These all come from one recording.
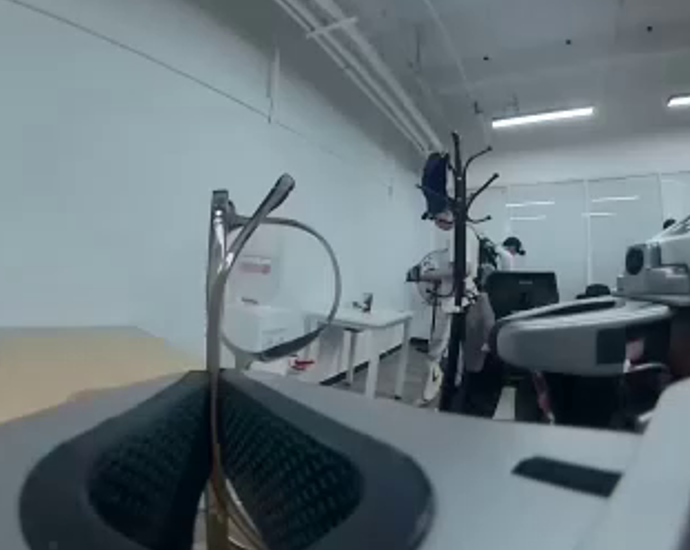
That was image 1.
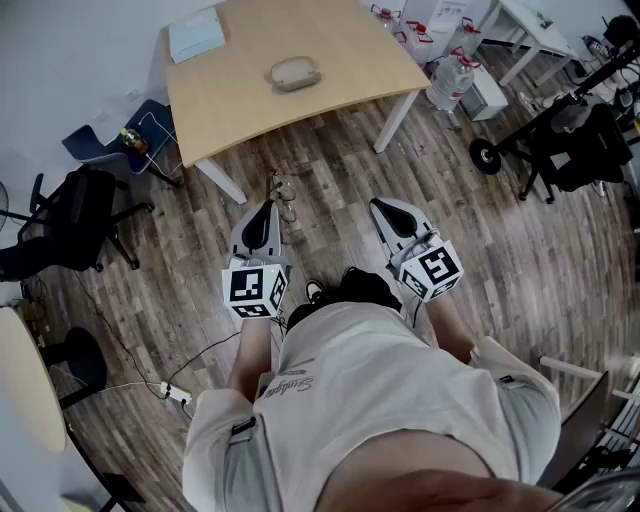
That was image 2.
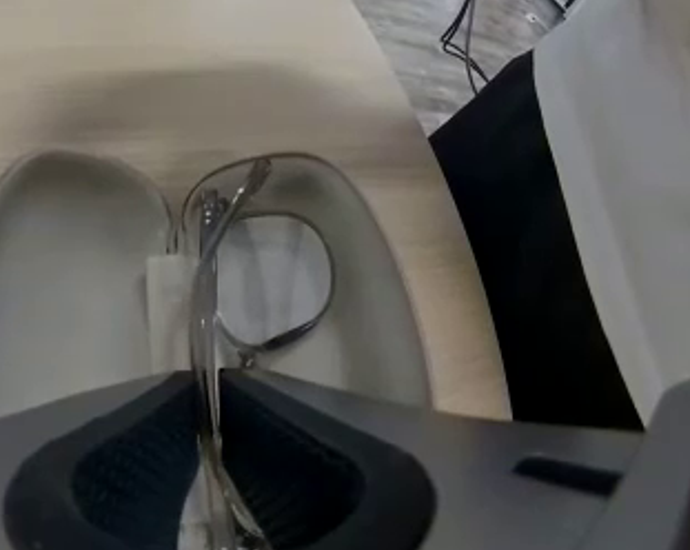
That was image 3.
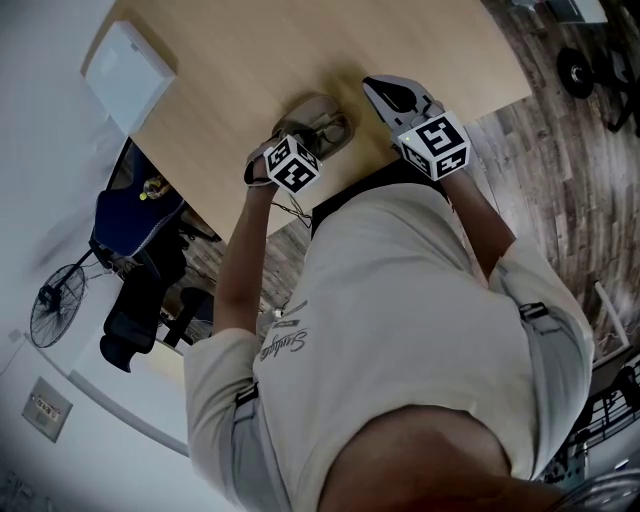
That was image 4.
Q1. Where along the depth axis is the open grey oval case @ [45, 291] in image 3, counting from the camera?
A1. Close to 0.11 m.

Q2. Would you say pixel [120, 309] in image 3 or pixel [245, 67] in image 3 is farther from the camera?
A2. Pixel [245, 67] in image 3 is deeper.

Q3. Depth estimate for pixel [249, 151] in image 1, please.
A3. Looks like 1.99 m.

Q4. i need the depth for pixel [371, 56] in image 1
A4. It's roughly 2.34 m from the lens.

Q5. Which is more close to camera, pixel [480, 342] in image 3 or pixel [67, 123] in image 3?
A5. That's pixel [67, 123] in image 3.

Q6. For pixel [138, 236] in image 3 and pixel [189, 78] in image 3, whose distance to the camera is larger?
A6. Pixel [189, 78] in image 3 is the farther one.

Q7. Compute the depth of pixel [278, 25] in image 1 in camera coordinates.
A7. Looks like 2.19 m.

